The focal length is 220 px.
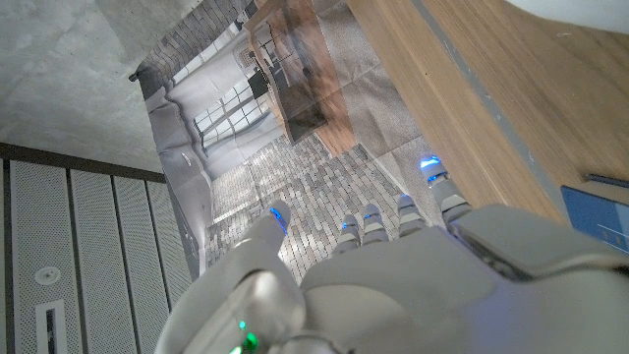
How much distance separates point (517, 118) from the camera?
214 mm

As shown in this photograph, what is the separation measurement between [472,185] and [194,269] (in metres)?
0.82

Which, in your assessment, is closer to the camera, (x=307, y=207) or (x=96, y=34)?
(x=307, y=207)

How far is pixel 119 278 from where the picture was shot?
114.1cm

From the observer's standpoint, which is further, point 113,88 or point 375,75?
point 113,88

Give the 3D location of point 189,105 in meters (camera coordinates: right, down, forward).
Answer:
(-0.472, -0.282, 0.813)

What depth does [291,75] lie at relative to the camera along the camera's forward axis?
26.84 inches

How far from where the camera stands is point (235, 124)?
737 millimetres

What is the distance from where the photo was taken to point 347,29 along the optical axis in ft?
2.03

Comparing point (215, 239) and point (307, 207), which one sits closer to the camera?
point (307, 207)

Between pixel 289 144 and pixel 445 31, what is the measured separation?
0.46 m

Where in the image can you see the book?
(600, 212)

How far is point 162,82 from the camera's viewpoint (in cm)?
86.7

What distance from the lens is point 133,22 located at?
806 mm

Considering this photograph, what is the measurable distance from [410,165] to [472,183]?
0.547 feet

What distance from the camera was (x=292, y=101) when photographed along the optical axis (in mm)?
668

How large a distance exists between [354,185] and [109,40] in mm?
1047

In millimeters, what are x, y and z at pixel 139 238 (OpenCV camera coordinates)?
(-1074, 282, 1325)
